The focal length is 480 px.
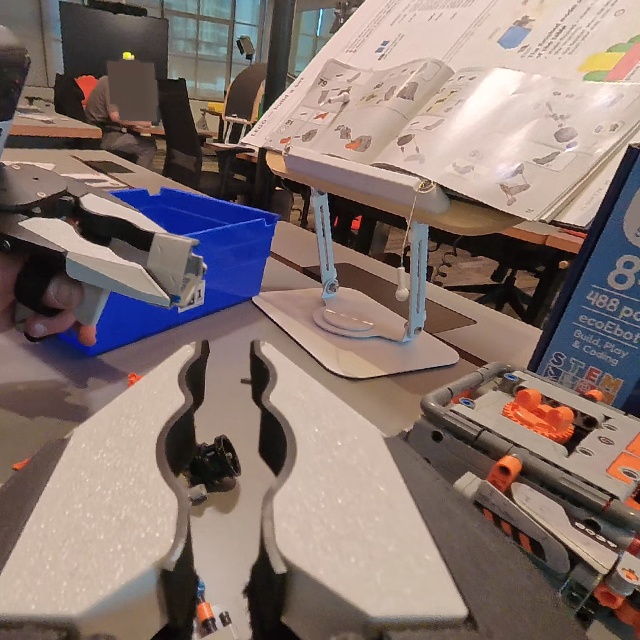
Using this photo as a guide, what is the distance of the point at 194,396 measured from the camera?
0.394 feet

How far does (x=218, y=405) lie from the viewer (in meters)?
0.40

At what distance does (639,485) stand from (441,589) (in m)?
0.18

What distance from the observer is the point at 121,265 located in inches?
10.77

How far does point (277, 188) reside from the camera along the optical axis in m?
2.87

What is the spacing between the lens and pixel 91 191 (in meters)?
0.34

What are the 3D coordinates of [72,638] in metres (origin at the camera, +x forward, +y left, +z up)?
(0.051, 0.032, -0.041)

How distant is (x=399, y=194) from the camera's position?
454 mm

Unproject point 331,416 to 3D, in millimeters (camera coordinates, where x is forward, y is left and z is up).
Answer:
(101, -2, -21)

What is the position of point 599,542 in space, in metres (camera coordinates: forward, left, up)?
(0.183, -0.097, -0.081)

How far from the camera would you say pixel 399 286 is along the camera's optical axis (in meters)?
0.42

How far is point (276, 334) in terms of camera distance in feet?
1.79

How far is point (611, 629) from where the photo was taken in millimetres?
275
